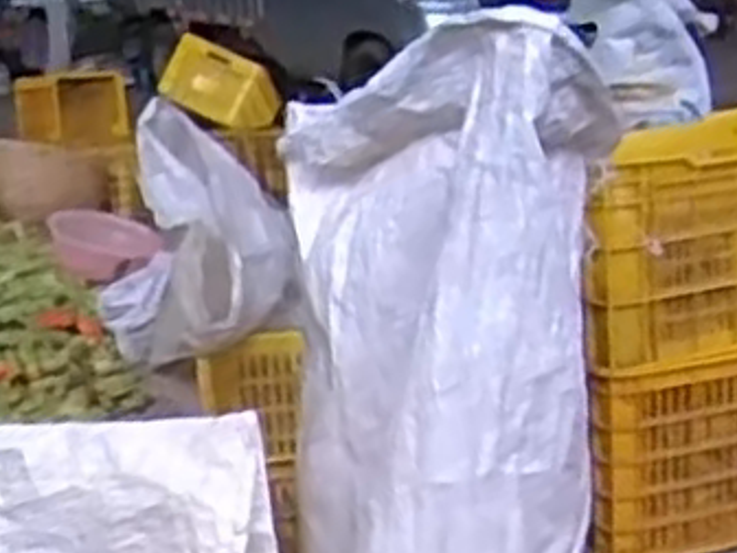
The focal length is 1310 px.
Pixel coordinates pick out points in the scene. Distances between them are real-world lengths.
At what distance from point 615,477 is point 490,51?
0.93 m

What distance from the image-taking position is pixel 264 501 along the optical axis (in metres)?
1.39

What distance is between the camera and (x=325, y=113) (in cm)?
151.1

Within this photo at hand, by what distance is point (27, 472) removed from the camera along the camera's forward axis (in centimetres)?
145.6

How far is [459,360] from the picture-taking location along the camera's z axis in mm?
1332

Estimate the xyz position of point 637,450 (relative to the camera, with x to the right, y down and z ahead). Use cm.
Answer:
(40.9, 26.6, 200.2)

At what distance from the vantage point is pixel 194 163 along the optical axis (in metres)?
2.29

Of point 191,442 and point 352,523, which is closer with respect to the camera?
point 191,442

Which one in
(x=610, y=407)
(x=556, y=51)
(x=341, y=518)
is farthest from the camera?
(x=610, y=407)

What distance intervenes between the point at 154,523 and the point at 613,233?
2.731ft

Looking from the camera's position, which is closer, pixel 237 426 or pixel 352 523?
pixel 237 426

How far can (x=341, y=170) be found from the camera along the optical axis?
1.53 metres

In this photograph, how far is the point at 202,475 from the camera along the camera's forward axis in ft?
4.49

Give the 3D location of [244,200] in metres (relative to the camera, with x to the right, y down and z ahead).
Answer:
(-0.214, -0.130, 2.270)

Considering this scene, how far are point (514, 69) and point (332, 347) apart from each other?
41.7 centimetres

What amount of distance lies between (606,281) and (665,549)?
452mm

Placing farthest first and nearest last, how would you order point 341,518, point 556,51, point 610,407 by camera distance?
1. point 610,407
2. point 341,518
3. point 556,51

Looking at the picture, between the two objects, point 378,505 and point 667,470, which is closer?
point 378,505

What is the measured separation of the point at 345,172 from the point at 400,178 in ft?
0.28

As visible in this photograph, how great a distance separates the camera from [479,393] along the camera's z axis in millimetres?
1334

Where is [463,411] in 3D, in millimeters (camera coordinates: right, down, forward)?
(97, 138, 1340)

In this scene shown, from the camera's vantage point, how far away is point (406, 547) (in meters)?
1.35

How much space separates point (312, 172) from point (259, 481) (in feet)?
1.24
